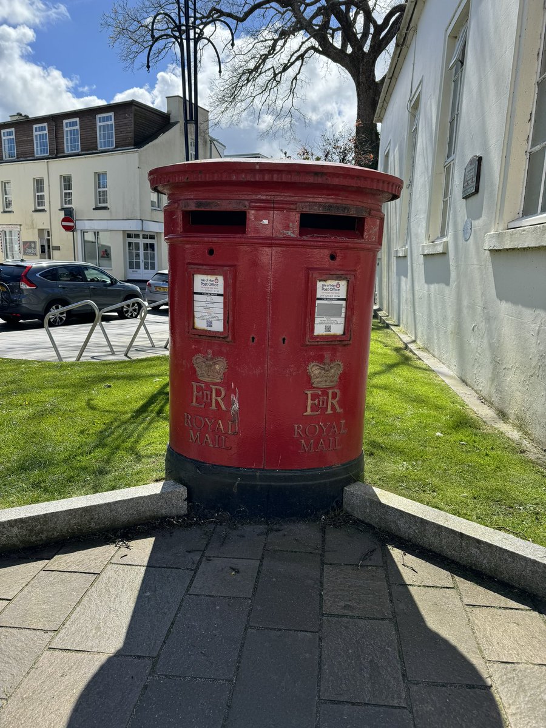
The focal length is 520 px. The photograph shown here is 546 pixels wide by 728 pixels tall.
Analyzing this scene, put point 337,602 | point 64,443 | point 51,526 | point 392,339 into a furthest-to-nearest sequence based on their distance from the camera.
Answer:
point 392,339, point 64,443, point 51,526, point 337,602

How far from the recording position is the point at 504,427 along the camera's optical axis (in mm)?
4312

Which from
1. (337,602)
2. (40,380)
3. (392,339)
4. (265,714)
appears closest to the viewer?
(265,714)

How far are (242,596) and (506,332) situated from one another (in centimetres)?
329

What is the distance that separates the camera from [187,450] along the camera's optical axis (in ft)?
10.0

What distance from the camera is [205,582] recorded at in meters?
2.49

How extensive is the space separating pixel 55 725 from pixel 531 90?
530cm

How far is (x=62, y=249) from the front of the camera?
31781 mm

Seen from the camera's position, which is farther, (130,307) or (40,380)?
(130,307)

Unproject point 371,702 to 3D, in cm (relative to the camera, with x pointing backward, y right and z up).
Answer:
(-184, 35, -119)

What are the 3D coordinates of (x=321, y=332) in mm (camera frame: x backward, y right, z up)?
(-2799, 261, 167)

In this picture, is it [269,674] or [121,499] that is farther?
[121,499]

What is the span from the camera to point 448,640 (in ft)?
7.04

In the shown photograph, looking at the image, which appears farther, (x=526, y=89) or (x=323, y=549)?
(x=526, y=89)

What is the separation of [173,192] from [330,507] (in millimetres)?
1974

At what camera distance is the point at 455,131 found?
23.9 feet

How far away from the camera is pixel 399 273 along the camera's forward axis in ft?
36.8

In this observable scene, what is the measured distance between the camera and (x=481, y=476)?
3402 millimetres

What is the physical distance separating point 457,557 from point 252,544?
1.05 m

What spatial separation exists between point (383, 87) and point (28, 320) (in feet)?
37.7

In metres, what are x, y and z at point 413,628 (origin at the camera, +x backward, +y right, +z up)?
(-2.21, 0.59, -1.12)

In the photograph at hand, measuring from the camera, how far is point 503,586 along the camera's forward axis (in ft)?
8.18

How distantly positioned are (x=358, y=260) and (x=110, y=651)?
2150 mm
